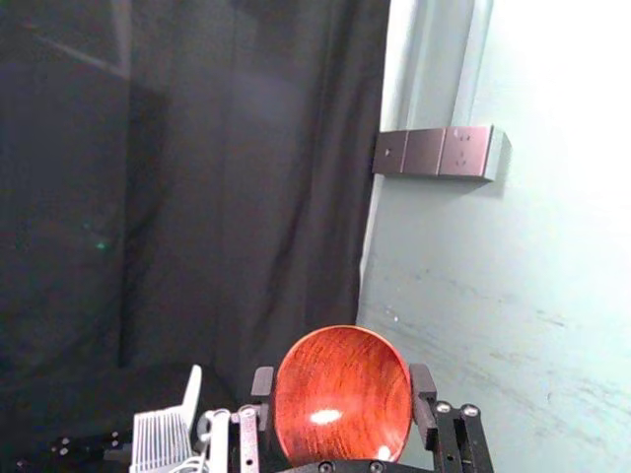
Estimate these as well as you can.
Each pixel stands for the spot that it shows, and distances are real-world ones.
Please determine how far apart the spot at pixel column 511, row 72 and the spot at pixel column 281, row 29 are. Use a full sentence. The estimated distance from the spot at pixel column 281, row 29 to the spot at pixel column 511, row 72 is 43.2 cm.
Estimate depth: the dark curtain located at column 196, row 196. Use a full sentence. The dark curtain located at column 196, row 196 is at a depth of 75.8 cm.
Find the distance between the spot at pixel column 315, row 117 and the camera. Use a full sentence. Relative to the camera, the spot at pixel column 315, row 117 sits at a depth of 81.9 cm.
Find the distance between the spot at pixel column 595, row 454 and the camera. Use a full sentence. The spot at pixel column 595, row 454 is at a depth of 51.7 cm.
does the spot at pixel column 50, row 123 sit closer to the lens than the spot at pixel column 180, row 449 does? No
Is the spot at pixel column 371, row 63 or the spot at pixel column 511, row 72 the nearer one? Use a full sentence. When the spot at pixel column 371, row 63 and the spot at pixel column 511, row 72 are compared by distance to the camera, the closer is the spot at pixel column 511, row 72.
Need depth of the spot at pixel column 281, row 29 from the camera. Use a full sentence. From where the picture was taken, the spot at pixel column 281, row 29 is about 75.9 cm away.
